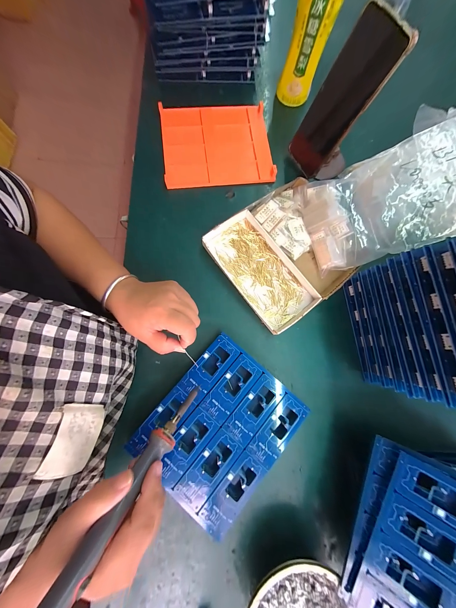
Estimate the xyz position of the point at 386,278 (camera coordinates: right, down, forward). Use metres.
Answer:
(0.201, -0.032, 0.255)

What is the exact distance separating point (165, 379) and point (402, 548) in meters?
0.311

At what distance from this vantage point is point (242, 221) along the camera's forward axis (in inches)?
13.52

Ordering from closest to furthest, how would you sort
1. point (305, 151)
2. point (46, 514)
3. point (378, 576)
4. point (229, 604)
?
1. point (46, 514)
2. point (378, 576)
3. point (229, 604)
4. point (305, 151)

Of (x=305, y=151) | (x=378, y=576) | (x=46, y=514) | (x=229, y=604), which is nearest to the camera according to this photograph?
(x=46, y=514)

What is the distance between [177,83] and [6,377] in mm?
578

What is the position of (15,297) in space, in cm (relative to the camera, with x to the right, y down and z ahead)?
(-17.2, -0.5, 16.2)

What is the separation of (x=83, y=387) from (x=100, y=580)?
0.138 metres

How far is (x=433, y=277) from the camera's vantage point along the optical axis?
203 millimetres

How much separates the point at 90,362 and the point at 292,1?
0.725m

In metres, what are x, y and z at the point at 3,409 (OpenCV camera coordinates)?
(-0.176, 0.083, 0.157)

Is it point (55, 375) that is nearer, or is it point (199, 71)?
point (55, 375)

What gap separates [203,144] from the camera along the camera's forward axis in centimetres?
36.7

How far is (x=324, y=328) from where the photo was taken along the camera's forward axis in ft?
1.047

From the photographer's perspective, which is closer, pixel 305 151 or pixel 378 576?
pixel 378 576

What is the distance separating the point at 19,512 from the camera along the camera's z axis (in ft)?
0.511

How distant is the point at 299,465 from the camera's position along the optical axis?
0.281 meters

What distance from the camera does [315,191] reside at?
32.6 cm

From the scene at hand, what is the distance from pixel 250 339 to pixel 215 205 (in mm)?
236

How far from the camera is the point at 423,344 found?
0.722ft

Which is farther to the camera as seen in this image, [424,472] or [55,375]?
[424,472]

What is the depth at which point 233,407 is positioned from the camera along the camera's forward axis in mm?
271

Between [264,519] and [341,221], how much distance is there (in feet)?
1.419
